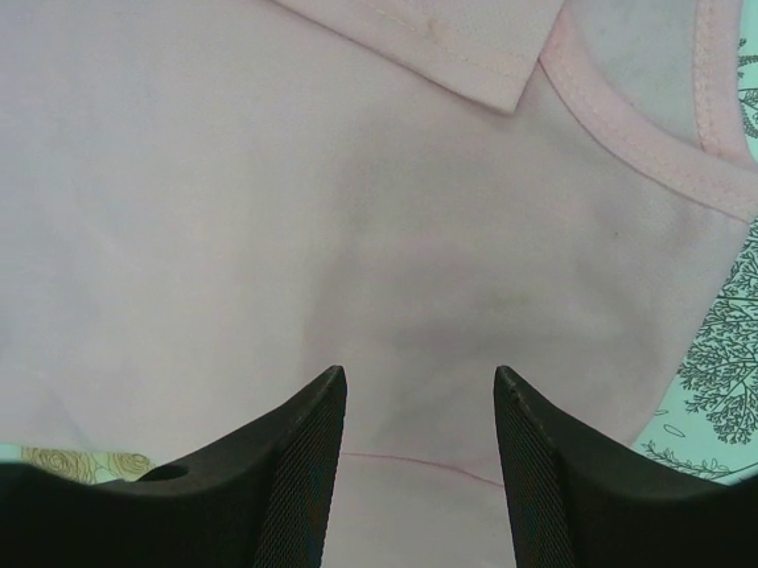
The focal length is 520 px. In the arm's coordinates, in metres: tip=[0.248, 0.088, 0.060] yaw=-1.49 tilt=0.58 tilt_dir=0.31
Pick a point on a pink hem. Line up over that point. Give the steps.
Pink hem: at (715, 182)
Spot straight below the gripper: (439, 322)
Gap right in the picture ≈ 0.090 m
Gap up in the picture ≈ 0.053 m
Picture right, in the arm's axes = (cos(yaw), sin(yaw)) = (cos(-1.49), sin(-1.49)) = (0.081, -0.997)
Picture up, in the arm's axes = (-sin(yaw), cos(yaw)) = (0.997, 0.081)
Move = gap right × picture right + gap up × picture up = 0.090 × (0.081, -0.997) + 0.053 × (0.997, 0.081) = (0.060, -0.085) m
Goal = tip + move = (0.248, 0.088) + (0.060, -0.085) = (0.308, 0.003) m
Distance to move = √(0.060² + (-0.085)²) = 0.104 m
Lined up to begin with (within 0.02 m)? 0.104 ≥ 0.02, so no
